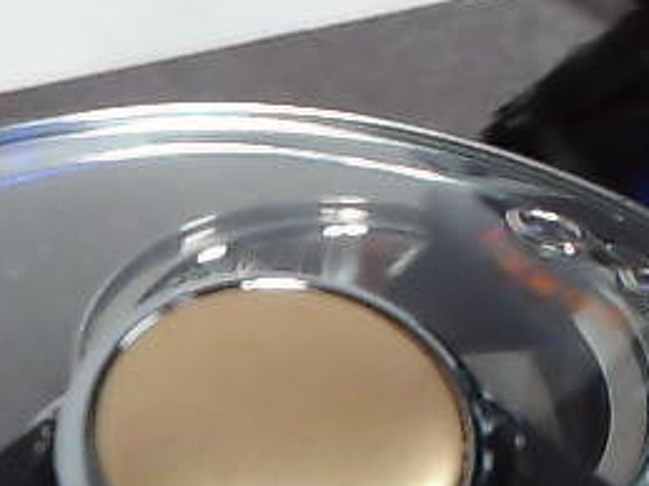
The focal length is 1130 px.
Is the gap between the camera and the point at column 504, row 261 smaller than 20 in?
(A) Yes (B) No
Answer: A
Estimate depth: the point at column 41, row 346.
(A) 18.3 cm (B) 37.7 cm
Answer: A
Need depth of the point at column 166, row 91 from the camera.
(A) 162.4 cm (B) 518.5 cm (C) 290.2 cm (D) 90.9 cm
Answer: D
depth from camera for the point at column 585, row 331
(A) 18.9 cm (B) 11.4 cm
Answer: A
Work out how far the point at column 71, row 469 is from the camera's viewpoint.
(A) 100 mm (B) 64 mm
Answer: A
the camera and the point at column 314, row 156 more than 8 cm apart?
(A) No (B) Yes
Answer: B
